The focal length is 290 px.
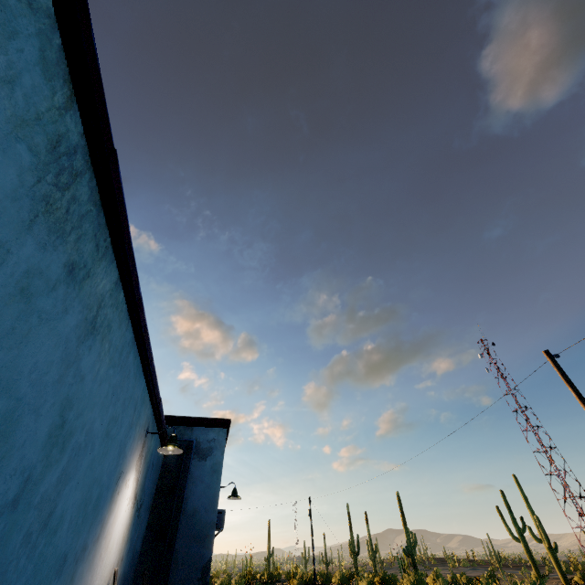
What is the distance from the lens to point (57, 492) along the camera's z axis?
2559 mm

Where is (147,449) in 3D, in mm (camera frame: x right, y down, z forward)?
(-2900, 3138, 5855)

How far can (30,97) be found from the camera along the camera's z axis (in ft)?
5.41

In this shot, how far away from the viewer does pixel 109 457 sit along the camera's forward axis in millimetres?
3732

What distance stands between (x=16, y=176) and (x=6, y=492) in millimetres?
2001

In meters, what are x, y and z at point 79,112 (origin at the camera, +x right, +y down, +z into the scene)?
(-1.53, -1.30, 2.11)

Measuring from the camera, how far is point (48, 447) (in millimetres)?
2330

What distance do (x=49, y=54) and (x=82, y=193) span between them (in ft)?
2.85

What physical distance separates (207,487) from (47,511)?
621cm

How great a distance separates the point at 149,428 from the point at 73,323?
13.8 feet

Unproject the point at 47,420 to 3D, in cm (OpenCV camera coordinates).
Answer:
(-189, 98, 225)

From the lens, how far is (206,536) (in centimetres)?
704

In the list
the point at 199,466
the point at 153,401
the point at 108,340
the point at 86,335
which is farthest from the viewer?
the point at 199,466

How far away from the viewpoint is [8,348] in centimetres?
175

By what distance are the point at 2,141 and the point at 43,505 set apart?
8.85 feet

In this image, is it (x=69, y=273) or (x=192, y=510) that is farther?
(x=192, y=510)

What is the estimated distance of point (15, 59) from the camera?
1517 mm

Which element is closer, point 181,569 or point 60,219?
point 60,219

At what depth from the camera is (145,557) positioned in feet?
21.5

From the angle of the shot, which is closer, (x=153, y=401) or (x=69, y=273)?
(x=69, y=273)

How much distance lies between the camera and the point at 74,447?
9.05 ft

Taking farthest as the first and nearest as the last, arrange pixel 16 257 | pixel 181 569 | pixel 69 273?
pixel 181 569 > pixel 69 273 > pixel 16 257

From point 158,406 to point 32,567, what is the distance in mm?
3601
